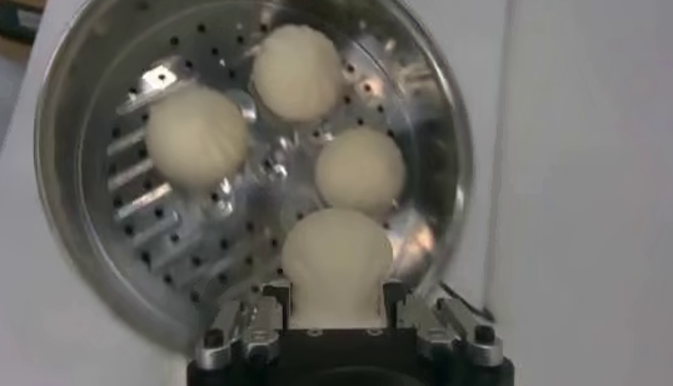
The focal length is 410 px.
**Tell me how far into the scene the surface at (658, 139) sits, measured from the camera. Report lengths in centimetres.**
50.8

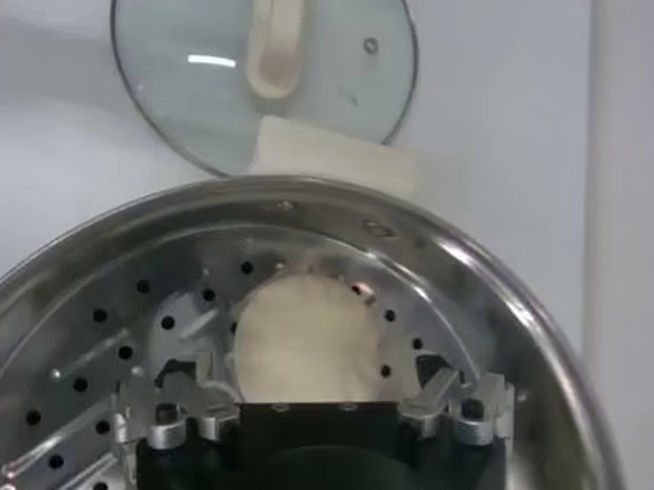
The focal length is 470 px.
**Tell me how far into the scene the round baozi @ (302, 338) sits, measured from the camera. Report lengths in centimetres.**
23.6

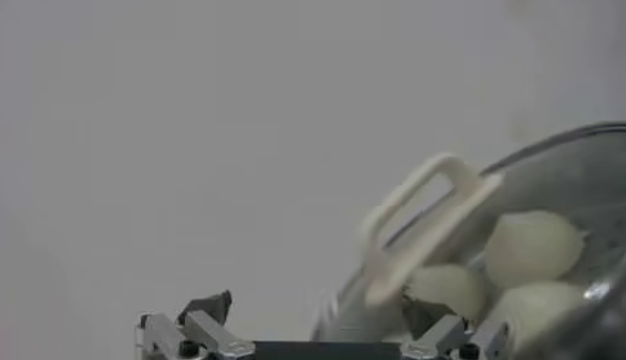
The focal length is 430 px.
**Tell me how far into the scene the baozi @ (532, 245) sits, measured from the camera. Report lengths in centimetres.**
36.0

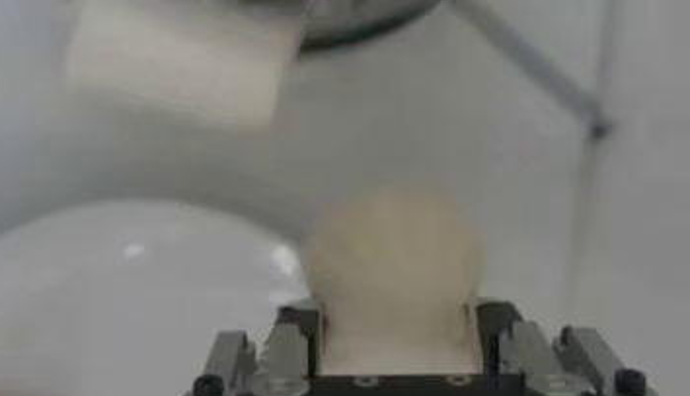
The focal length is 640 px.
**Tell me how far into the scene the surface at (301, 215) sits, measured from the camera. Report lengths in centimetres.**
45.6

